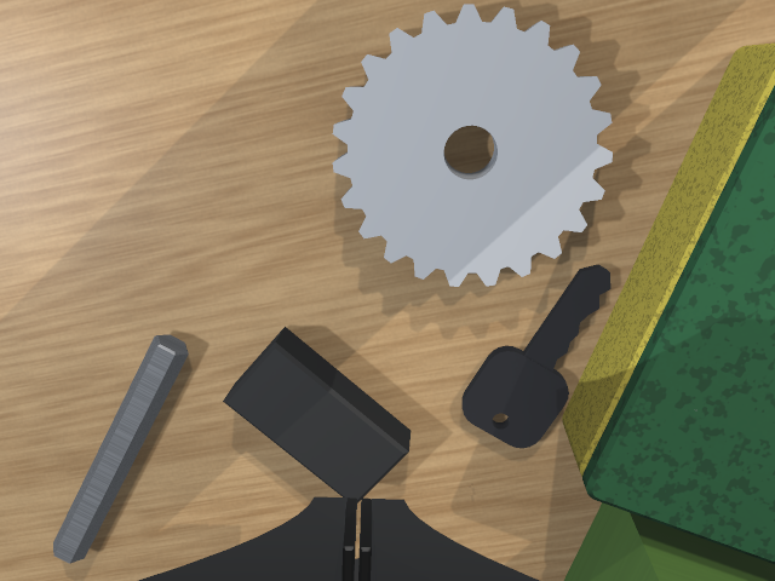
The gear is positioned to the gripper's right.
The key is positioned to the gripper's right.
The driver bit is positioned to the gripper's left.
The spot at (57,246) is positioned to the gripper's left.
The spot at (503,437) is positioned to the gripper's right.
The planar move that aligns the end effector with the block located at (319,416) is 0.9 centimeters to the left and 0.6 centimeters up.
Ignoring sideways offset, the block located at (319,416) is ahead of the fingertips along the tool axis by 4.2 centimeters.
The sideways and vertical offset from the gripper's axis to the spot at (382,291) is 0.5 centimeters to the right and 3.3 centimeters up.
